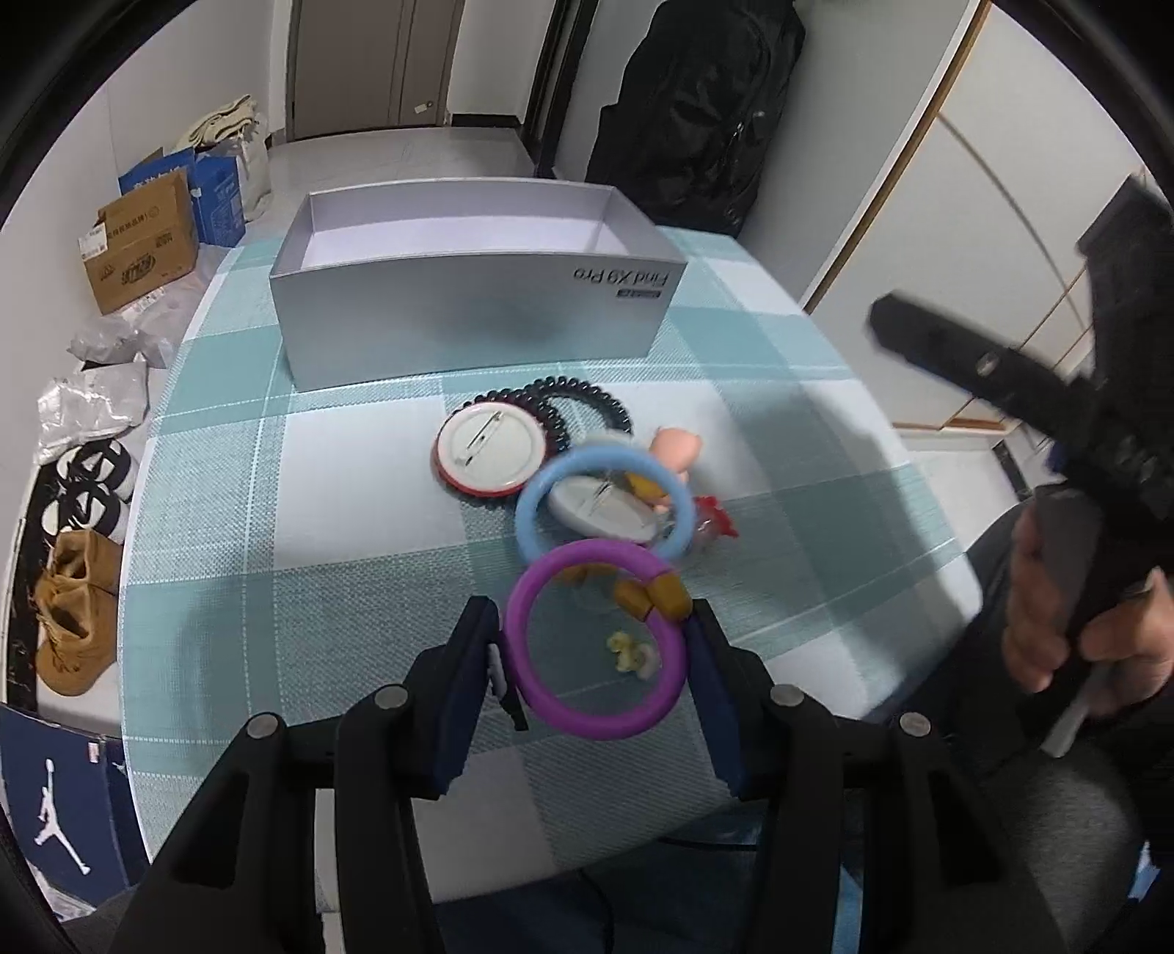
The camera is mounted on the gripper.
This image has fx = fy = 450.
**Ignoring how they appear in the image, which is smaller: the round white badge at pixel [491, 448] or the grey box at pixel [389, 279]?**
The round white badge

**quick one: does the round white badge move right or left to get to the teal checked cloth at pixel [299, 551]?**
Left

**Compared with the grey box at pixel [389, 279], is the black backpack at pixel [682, 144] further right or left in the photo?**
Right

**So to get the black backpack at pixel [682, 144] to the teal checked cloth at pixel [299, 551], are we moving it closer to the camera or farther from the camera?**
Closer

**Would getting the round white badge to the black backpack at pixel [682, 144] involve moving it closer to the camera or farther from the camera?**
Farther

**Does sliding the grey box at pixel [389, 279] across to the black backpack at pixel [682, 144] bring it closer to the camera or take it farther from the camera?**
Farther

